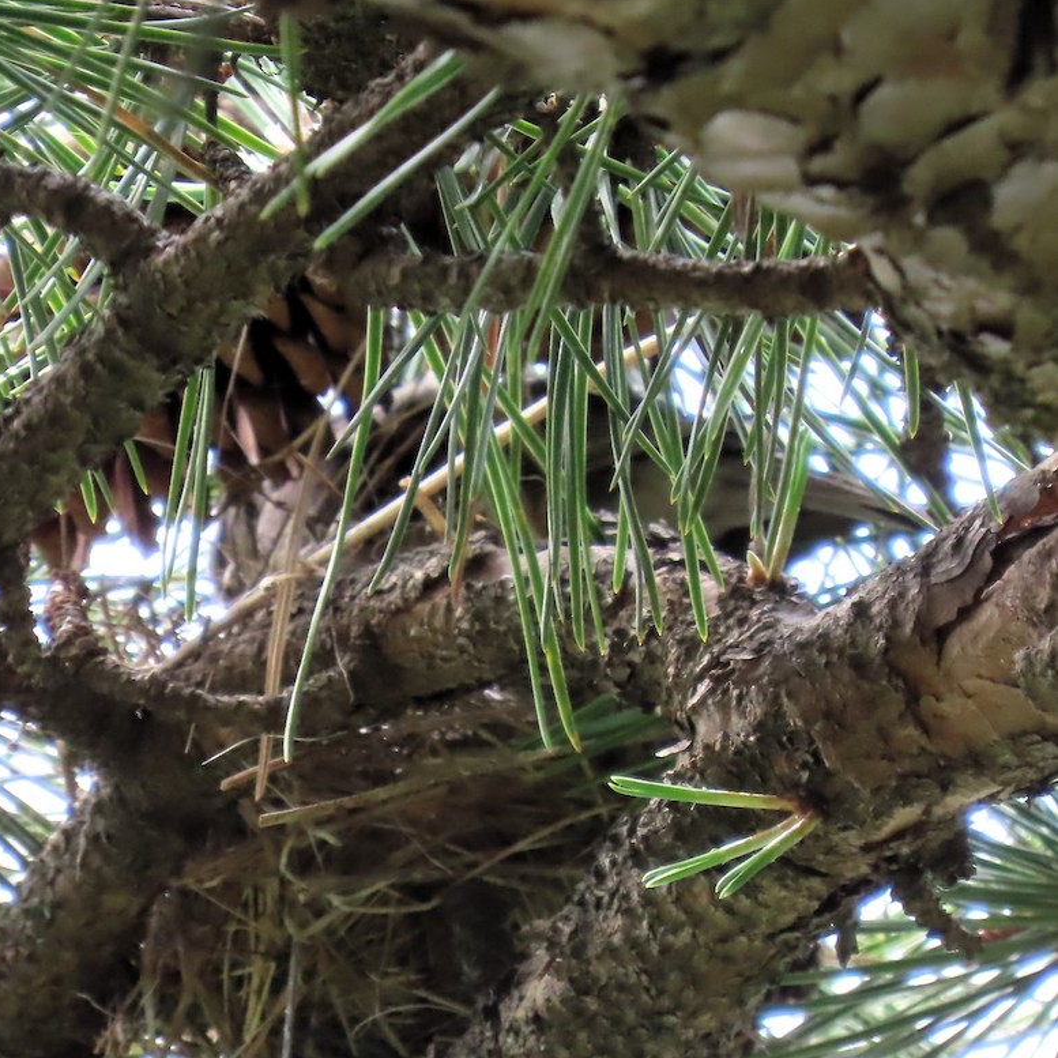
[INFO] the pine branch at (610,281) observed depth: 18.5 inches
